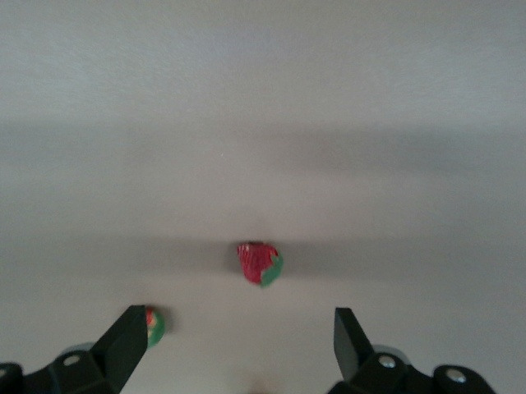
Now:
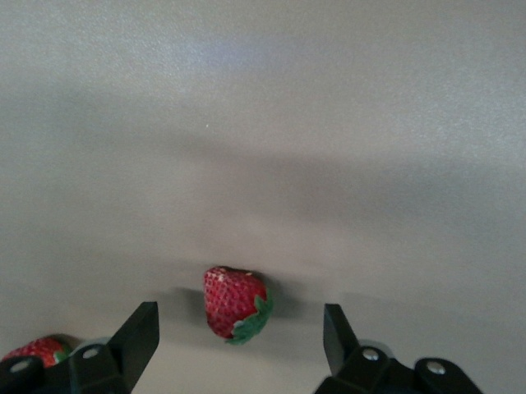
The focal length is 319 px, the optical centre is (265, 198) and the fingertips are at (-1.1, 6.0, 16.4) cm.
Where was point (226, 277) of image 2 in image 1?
[251, 248]
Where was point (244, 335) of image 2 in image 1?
[268, 280]
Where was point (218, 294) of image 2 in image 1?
[247, 258]
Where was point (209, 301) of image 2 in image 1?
[243, 263]
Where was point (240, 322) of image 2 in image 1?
[264, 272]
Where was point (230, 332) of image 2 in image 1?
[259, 279]
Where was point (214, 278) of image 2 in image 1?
[243, 249]
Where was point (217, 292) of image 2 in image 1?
[247, 257]
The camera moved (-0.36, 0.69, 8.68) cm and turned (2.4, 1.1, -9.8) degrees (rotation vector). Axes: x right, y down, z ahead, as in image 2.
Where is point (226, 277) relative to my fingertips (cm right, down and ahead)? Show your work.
Match in image 1: (251, 248)
Lens distortion: small
Corrected for the turn = (251, 248) rotated by (-2.4, -1.1, 9.8) degrees = (235, 258)
Disparity in y = 258 - 277 = -19 px
Pixels from centre = 258 - 198 = 60 px
Depth = (focal length * move down - pixels from centre * move ahead) / disparity = (319 * 0.69 - 60 * 8.68) / (-19) = (220.11 - 520.8) / (-19) = -300.69 / (-19) = 15.8 cm
Right of the camera = (x - centre x) * depth / focal length = (226 - 265) * 15.8 / 319 = -1.9 cm
Down from the camera = (y - centre y) * depth / focal length = (277 - 198) * 15.8 / 319 = 3.9 cm
Offset = (right, down, depth) - fingertips = (-1.9, 3.9, 15.8) - (-1.1, 6.0, 16.4) = (-0.8, -2.1, -0.6) cm
Would closing now pinch that exact spot? no
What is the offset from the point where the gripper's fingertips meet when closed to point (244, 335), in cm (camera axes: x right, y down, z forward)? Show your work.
Match in image 1: (268, 280)
Lens distortion: small
Corrected for the turn = (268, 280) rotated by (-2.4, -1.1, 9.8) degrees = (247, 293)
Disparity in y = 293 - 335 = -42 px
Pixels from centre = 293 - 198 = 95 px
Depth = (focal length * move down - pixels from centre * move ahead) / disparity = (319 * 0.69 - 95 * 8.68) / (-42) = (220.11 - 824.6) / (-42) = -604.49 / (-42) = 14.4 cm
Right of the camera = (x - centre x) * depth / focal length = (244 - 265) * 14.4 / 319 = -0.9 cm
Down from the camera = (y - centre y) * depth / focal length = (335 - 198) * 14.4 / 319 = 6.2 cm
Offset = (right, down, depth) - fingertips = (-0.9, 6.2, 14.4) - (-1.1, 6.0, 16.4) = (0.2, 0.2, -2.0) cm
Would closing now pinch that exact spot? yes
